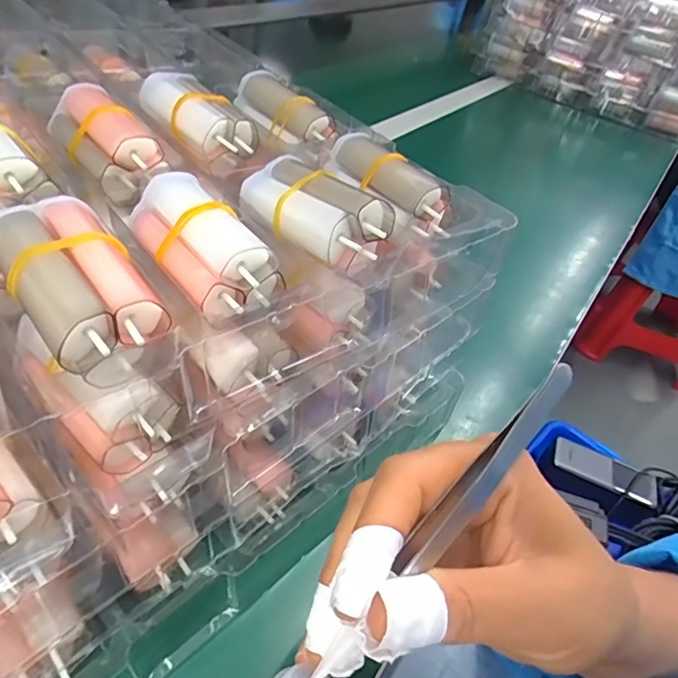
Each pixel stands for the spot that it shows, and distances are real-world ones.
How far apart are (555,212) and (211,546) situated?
0.864m

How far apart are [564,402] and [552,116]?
85.6 centimetres

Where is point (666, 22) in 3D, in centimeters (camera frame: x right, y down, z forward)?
(51.9, -50.0, 82.7)

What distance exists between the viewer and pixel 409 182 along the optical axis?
0.241 metres

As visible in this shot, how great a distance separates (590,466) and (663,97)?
63.1cm

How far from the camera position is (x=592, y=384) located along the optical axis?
4.939ft

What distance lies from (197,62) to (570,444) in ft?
1.909

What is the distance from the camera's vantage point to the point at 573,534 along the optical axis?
0.565 feet

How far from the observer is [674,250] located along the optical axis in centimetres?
131.3

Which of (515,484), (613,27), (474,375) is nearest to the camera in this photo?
(515,484)

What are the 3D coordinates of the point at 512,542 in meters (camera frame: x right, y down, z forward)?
(0.056, 0.066, 0.169)

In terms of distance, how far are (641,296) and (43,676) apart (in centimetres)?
152.5

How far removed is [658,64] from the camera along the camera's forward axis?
83.4 cm

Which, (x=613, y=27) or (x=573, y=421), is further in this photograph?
(x=573, y=421)

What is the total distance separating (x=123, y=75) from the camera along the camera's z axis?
368mm

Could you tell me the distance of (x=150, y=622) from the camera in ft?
0.670

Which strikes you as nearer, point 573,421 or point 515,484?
point 515,484

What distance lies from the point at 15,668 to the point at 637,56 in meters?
1.044

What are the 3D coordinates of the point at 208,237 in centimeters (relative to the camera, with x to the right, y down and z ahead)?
(-4.8, -3.7, 19.3)

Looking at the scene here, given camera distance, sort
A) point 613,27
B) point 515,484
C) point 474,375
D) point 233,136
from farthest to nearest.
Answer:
point 613,27 → point 474,375 → point 233,136 → point 515,484

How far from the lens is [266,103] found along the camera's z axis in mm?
306

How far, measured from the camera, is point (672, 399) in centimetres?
149.5
